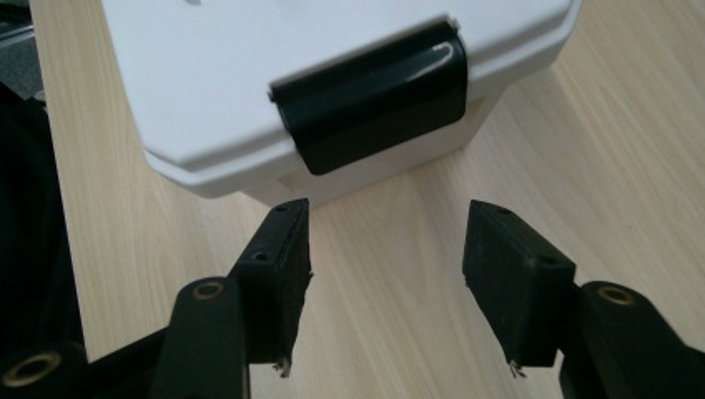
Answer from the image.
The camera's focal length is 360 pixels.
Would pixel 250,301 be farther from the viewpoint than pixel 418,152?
No.
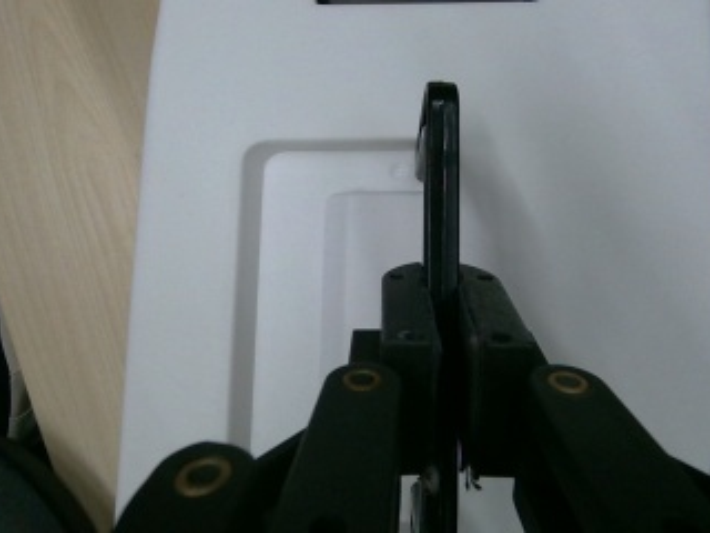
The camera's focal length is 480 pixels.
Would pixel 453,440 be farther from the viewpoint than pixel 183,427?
No.
